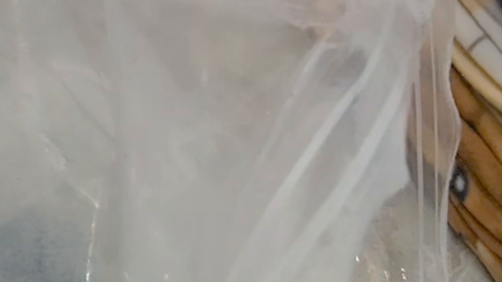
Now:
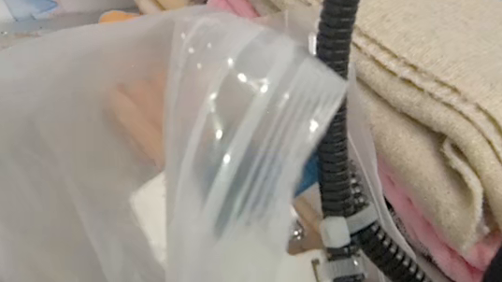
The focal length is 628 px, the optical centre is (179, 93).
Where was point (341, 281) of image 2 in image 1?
moved
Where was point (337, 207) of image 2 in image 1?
moved
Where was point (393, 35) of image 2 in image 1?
out of view
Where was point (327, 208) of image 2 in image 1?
moved
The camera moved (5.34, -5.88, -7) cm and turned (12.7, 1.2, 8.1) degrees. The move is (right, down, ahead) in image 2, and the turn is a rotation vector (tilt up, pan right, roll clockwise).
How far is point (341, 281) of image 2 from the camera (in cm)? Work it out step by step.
Match in image 1: it moved, so can't triangulate
Depth by eye ~ 19.9 cm
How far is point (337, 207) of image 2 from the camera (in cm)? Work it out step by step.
Match in image 1: it moved, so can't triangulate
Depth by eye ~ 19.6 cm
